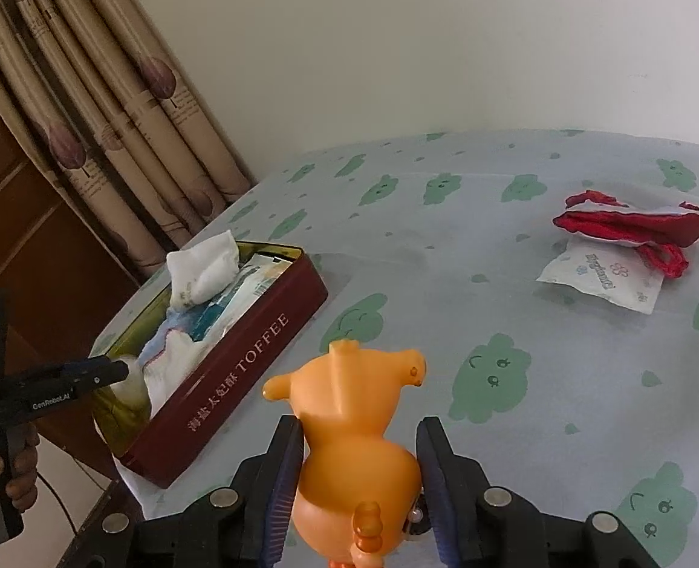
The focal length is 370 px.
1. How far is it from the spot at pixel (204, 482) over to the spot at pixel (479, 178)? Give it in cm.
40.1
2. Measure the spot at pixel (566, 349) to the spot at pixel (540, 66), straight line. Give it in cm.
37.8
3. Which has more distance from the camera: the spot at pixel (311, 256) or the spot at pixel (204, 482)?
spot at pixel (311, 256)
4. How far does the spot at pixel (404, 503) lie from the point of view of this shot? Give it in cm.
8.4
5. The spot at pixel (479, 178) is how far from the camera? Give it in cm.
39.3
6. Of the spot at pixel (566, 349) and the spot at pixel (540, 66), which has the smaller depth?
spot at pixel (566, 349)
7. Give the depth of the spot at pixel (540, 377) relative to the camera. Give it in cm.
19.4
